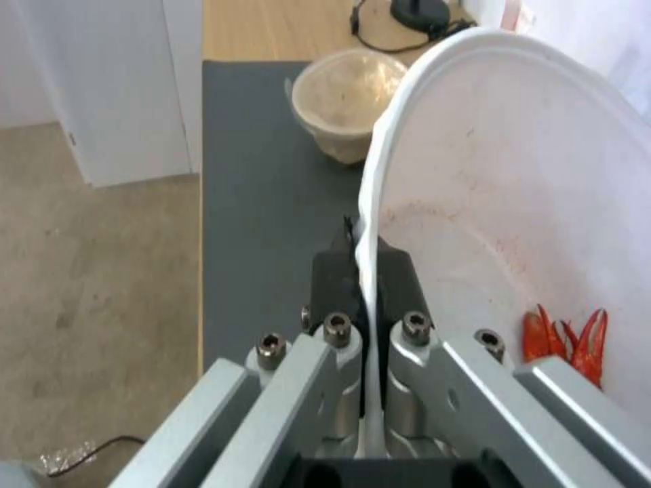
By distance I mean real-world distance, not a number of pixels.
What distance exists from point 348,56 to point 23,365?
3.916 ft

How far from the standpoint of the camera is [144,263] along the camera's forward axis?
1232 millimetres

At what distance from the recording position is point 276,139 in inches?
19.46

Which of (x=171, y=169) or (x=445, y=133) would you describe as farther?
(x=171, y=169)

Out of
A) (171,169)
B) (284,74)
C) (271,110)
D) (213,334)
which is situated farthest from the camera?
(171,169)

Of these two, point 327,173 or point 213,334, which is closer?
point 213,334

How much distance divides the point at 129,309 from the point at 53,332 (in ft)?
0.736

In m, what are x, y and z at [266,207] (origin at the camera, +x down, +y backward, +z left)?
(-0.034, -0.420, 0.077)

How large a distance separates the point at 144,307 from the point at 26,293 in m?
0.395

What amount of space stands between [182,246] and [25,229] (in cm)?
59.2

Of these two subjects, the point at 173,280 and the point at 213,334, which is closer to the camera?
the point at 213,334

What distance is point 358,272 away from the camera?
0.112 meters

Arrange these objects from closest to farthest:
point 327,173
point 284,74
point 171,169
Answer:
point 327,173 < point 284,74 < point 171,169

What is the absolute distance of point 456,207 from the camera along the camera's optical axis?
20.1 cm

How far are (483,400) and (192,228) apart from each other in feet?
4.592

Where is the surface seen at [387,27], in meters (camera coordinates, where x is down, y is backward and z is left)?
(-0.374, -0.757, -0.140)

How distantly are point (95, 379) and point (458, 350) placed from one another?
122.4 cm

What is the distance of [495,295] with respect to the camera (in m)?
0.200

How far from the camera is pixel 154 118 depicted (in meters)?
1.317

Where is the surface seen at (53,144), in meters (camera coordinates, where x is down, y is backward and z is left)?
(-0.344, -1.497, 1.251)

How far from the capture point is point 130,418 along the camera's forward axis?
961 millimetres

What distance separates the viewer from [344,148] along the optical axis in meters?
0.438

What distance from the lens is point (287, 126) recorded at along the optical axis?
0.514 m
